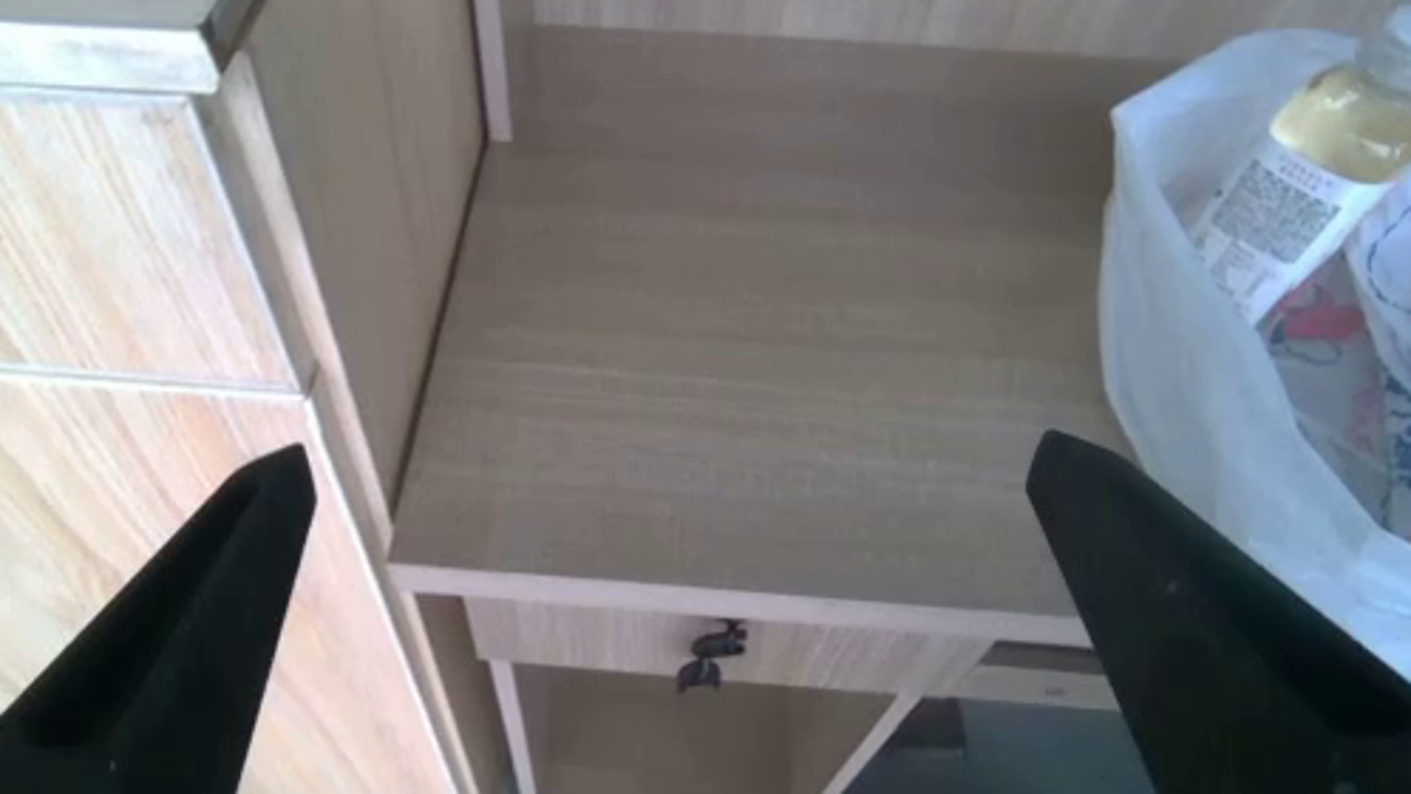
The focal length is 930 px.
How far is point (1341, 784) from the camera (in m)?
0.077
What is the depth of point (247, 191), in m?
0.285
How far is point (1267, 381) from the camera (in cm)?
37.7
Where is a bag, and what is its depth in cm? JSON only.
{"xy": [1199, 404], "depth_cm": 40.3}
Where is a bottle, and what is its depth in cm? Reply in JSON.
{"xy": [1358, 123], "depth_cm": 41.1}
